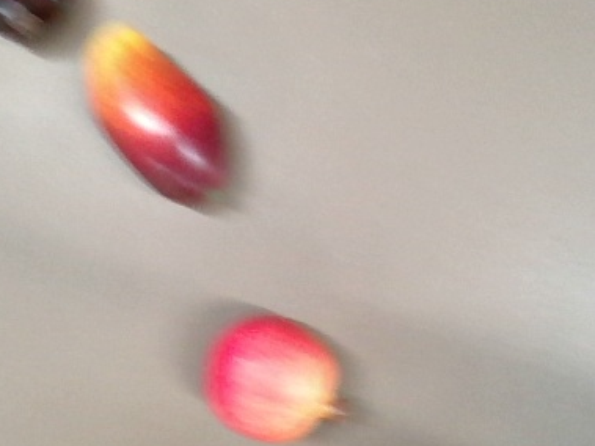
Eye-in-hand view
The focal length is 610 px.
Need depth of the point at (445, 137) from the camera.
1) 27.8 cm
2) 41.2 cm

2

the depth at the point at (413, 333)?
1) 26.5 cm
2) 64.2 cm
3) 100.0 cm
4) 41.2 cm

4

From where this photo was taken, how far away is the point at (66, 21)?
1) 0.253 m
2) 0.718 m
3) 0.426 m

3

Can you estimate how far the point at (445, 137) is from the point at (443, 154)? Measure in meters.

0.011 m

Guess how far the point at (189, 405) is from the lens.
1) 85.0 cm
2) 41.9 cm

2

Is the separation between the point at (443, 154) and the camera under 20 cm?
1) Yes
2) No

2

